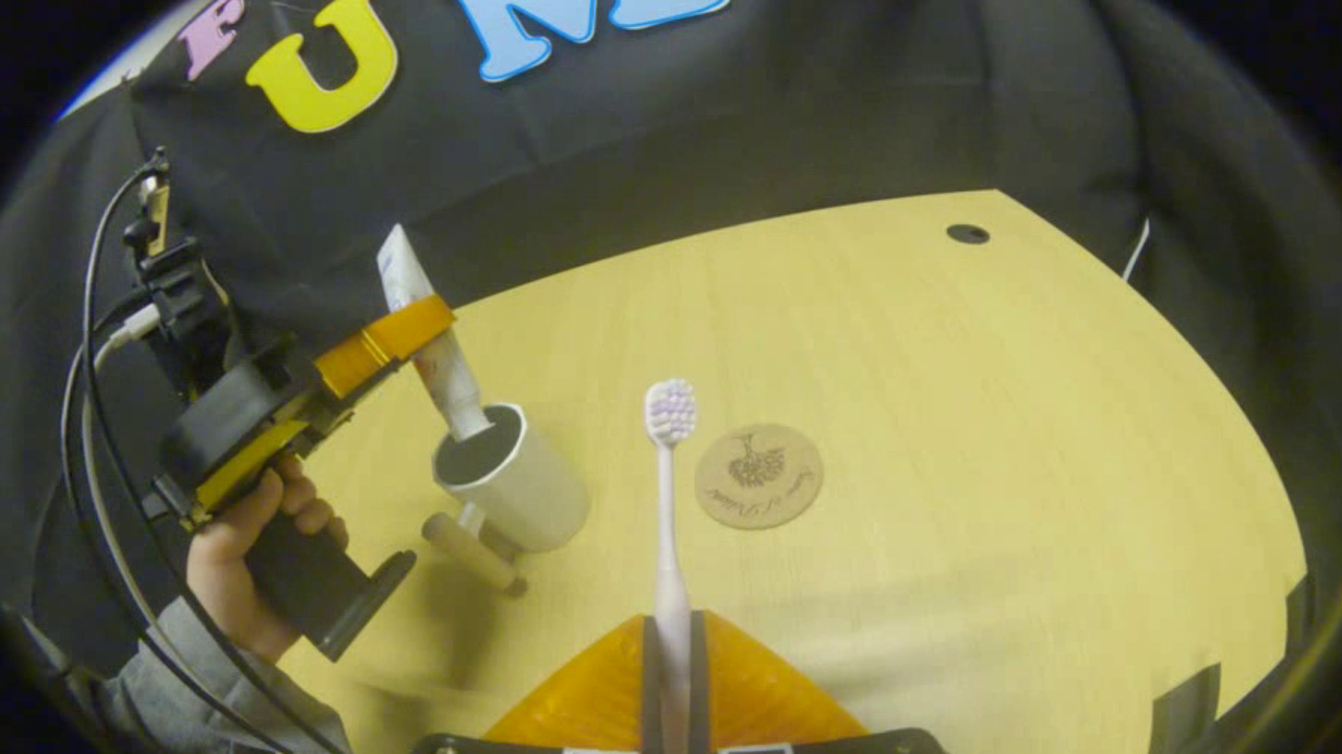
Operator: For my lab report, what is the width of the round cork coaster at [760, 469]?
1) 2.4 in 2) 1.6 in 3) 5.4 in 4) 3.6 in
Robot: 4
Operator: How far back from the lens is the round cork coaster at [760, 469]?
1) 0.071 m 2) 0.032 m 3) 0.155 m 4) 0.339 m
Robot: 4
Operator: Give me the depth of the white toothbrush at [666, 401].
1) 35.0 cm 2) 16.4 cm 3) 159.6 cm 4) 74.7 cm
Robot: 2
